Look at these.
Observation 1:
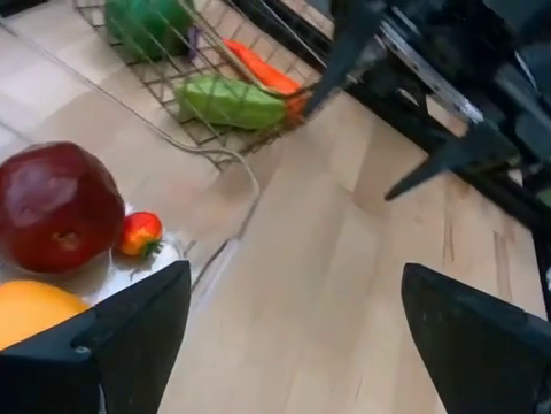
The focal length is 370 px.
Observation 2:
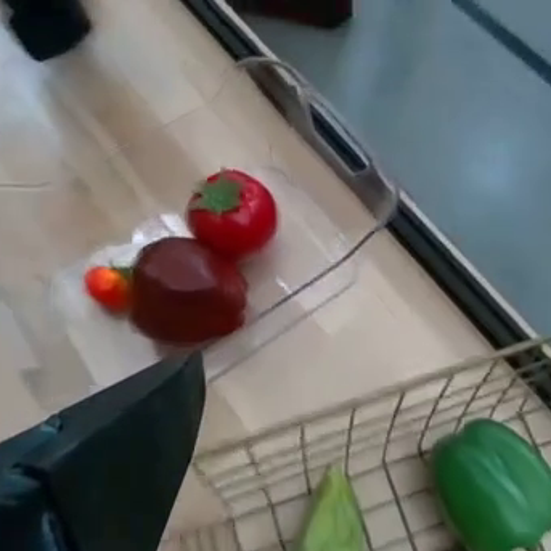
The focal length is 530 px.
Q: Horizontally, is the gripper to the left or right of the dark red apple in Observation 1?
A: Right
